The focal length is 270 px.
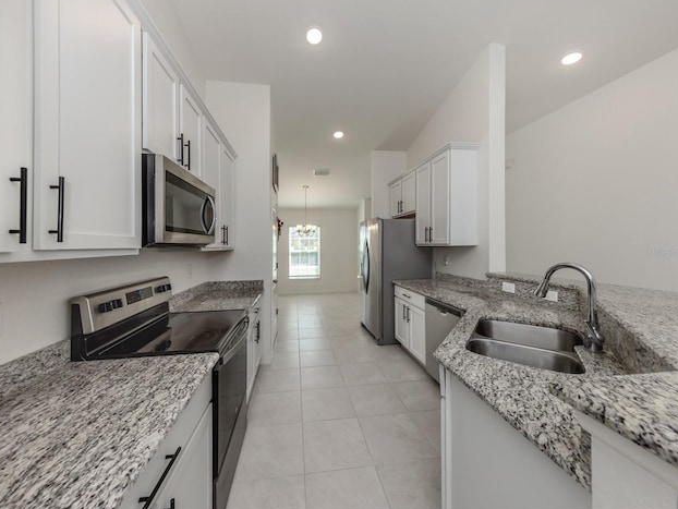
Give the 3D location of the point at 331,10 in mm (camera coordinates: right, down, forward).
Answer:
(-53, -1893, 2053)

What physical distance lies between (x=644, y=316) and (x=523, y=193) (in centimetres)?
342

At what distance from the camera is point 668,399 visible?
1.49 feet

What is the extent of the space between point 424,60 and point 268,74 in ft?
5.19

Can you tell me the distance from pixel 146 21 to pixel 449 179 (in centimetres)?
256

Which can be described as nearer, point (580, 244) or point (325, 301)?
point (580, 244)

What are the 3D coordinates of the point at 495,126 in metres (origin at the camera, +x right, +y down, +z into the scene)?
(1.49, -1.21, 2.52)

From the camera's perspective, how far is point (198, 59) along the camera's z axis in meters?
2.53

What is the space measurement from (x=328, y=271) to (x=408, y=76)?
6220 mm

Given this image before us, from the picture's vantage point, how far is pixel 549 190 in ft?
11.8

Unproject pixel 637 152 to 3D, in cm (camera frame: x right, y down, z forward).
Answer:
(304, -104, 269)

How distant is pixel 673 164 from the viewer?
2.44m

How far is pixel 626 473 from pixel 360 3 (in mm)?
2746

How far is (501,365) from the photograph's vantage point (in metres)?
0.98

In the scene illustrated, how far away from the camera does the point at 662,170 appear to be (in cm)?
251

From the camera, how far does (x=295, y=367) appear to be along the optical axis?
300 cm

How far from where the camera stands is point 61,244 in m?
0.74

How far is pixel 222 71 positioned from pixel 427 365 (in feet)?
11.9

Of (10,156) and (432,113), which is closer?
(10,156)

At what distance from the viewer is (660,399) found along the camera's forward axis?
0.45 meters

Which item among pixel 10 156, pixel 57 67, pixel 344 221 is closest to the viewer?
pixel 10 156

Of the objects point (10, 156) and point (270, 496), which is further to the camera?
point (270, 496)

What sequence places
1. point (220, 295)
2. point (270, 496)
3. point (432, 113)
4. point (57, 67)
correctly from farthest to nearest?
1. point (432, 113)
2. point (220, 295)
3. point (270, 496)
4. point (57, 67)
